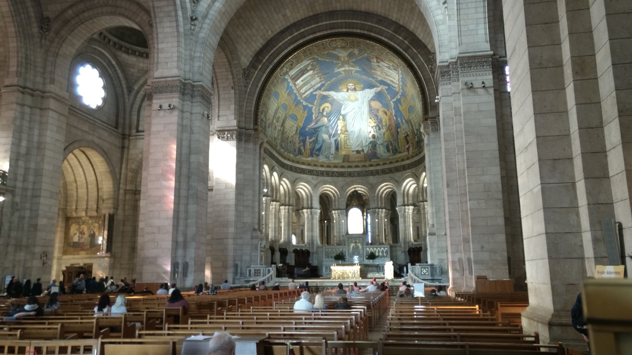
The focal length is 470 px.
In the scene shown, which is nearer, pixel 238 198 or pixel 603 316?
pixel 603 316

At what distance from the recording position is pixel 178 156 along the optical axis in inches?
727

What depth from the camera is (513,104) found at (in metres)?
7.49

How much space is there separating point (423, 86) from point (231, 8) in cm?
1208

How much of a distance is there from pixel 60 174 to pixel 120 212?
7.15m

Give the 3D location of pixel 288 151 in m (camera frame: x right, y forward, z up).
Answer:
(-2.25, 38.03, 2.12)

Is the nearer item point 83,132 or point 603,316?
point 603,316

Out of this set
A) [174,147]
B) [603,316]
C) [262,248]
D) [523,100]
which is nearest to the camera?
[603,316]

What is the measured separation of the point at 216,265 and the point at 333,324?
2061cm

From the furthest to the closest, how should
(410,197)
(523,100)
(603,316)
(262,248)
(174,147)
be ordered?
(410,197) > (262,248) > (174,147) > (523,100) > (603,316)

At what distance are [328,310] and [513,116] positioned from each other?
4.51 metres

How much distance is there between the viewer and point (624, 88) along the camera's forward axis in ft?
18.4

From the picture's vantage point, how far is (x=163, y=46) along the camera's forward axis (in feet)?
62.8

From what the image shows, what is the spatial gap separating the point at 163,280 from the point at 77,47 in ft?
38.2

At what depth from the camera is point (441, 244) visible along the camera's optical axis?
984 inches

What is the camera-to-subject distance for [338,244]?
4062 cm

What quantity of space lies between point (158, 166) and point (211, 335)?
14.2 m

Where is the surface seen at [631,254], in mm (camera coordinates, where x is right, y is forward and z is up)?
(3535, 5289, -861)

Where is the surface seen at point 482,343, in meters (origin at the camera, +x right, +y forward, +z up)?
(1.56, 4.42, -1.56)

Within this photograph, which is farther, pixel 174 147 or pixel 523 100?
pixel 174 147

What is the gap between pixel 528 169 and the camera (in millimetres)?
6746

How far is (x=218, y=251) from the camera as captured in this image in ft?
85.1

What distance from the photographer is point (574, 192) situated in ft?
20.2
